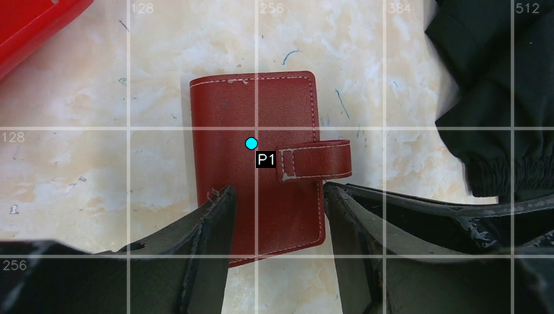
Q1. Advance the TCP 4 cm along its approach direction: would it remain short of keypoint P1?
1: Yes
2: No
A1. 2: No

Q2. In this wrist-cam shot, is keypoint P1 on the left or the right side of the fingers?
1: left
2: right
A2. 1: left

